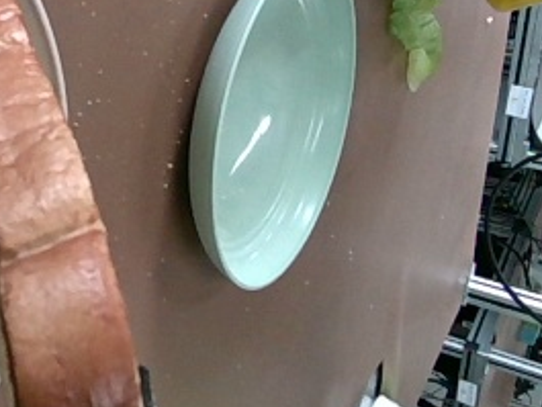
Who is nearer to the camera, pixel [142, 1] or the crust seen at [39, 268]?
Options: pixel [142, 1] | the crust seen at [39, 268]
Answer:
the crust seen at [39, 268]
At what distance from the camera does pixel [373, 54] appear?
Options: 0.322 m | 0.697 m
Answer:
0.697 m
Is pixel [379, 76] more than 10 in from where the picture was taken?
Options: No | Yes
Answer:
Yes
